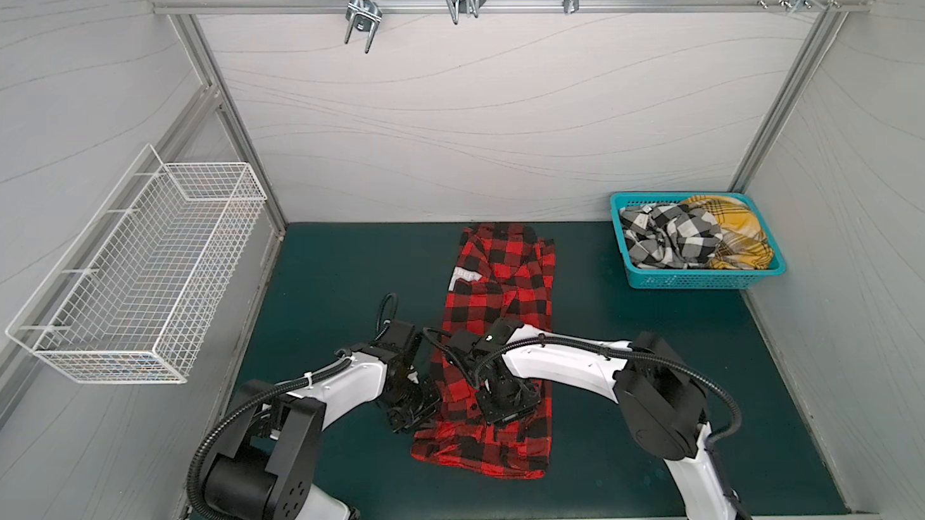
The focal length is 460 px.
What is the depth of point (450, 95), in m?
0.982
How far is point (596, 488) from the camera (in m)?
0.822
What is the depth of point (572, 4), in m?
0.804
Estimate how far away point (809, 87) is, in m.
0.955
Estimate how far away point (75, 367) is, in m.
0.575
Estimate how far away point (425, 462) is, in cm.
84.2
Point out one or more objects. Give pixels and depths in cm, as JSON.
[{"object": "yellow plaid shirt", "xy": [743, 243], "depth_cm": 105.2}, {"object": "horizontal aluminium rail", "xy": [359, 4], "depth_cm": 79.8}, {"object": "white wire basket", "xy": [137, 297], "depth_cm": 69.8}, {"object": "small metal clamp", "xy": [570, 1], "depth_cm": 80.1}]
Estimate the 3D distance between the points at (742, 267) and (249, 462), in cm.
101.8
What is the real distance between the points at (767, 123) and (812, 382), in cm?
56.8
